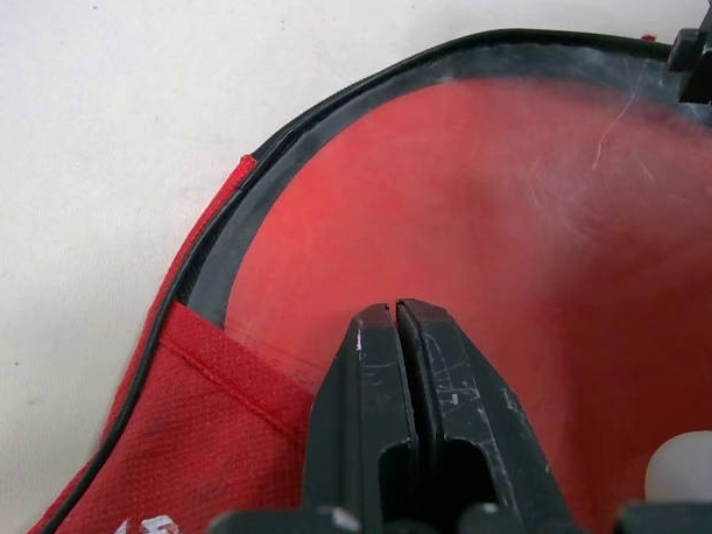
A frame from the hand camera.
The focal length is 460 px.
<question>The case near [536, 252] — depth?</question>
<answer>approximately 11.6 cm</answer>
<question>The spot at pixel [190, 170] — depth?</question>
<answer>approximately 11.0 cm</answer>
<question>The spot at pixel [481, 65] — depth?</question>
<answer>approximately 13.7 cm</answer>
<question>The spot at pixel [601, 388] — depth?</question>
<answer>approximately 10.0 cm</answer>
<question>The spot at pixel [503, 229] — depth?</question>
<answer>approximately 11.9 cm</answer>
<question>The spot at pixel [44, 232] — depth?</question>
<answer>approximately 10.4 cm</answer>
